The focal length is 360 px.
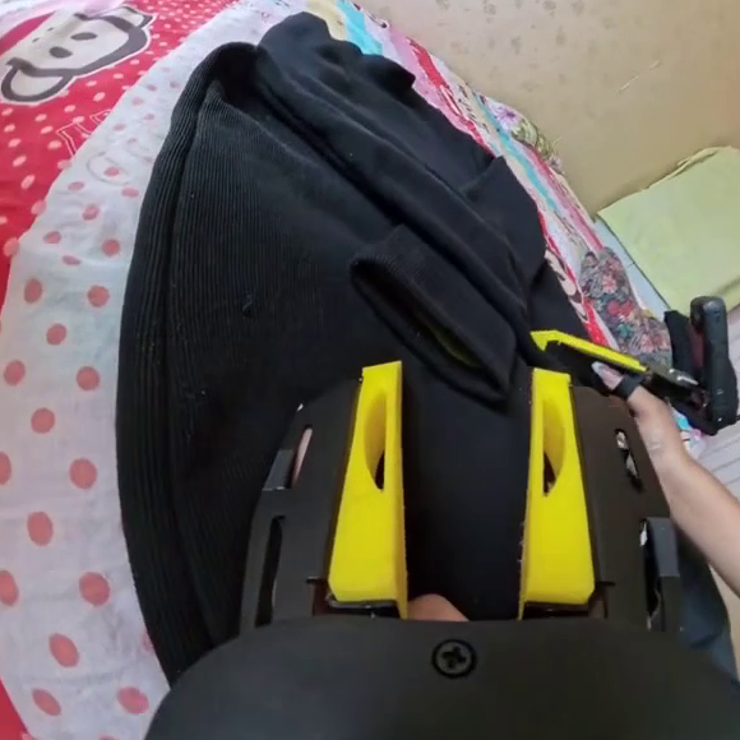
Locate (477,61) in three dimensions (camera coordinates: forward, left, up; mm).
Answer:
(1094, -338, 1243)

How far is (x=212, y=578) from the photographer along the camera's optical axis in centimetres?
8.2

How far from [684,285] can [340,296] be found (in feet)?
7.509

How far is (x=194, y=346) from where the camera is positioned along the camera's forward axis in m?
0.112

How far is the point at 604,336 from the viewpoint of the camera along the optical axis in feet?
1.627

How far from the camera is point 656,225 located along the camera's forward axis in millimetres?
1613

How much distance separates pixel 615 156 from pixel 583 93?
50.6 centimetres

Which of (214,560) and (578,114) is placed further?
(578,114)

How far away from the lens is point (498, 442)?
0.614ft

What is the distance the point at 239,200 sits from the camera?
0.509ft

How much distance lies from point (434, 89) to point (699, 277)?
1.854 meters

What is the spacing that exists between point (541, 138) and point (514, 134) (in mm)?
217

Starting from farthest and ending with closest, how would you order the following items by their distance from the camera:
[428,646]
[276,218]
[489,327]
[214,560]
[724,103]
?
[724,103] → [489,327] → [276,218] → [214,560] → [428,646]

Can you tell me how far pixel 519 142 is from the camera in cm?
114.7

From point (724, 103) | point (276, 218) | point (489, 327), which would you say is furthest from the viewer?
point (724, 103)

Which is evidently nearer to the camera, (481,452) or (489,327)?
(481,452)

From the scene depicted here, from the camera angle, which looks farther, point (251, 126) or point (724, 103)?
point (724, 103)

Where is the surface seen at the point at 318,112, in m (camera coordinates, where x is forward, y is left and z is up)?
(0.222, 0.047, 0.179)

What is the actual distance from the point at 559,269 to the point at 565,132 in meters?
1.466

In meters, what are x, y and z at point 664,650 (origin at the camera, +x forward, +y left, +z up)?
(0.033, -0.043, -0.046)

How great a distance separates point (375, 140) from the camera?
229 mm

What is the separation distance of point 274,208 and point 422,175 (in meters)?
0.133

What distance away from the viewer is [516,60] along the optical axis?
3.535 ft
